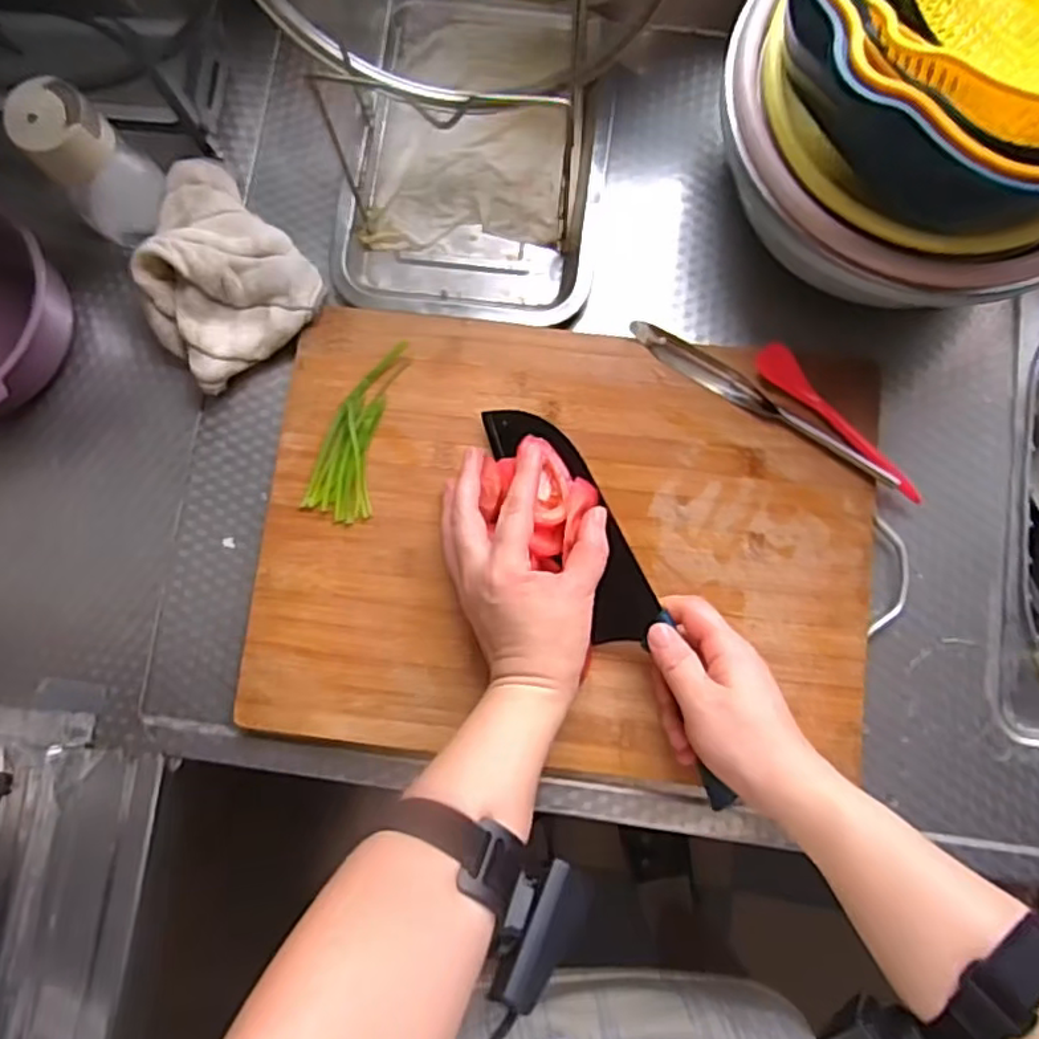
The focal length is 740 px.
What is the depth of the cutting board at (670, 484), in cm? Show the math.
Opposite edges: (264, 514), (870, 601)
Actual size ≈ 40.8 cm
Apparent size = √((870 - 264)² + (601 - 514)²) = 612 px
Distance = focal length · actual size / apparent size = 740 · 40.8 / 612 = 49.3 cm
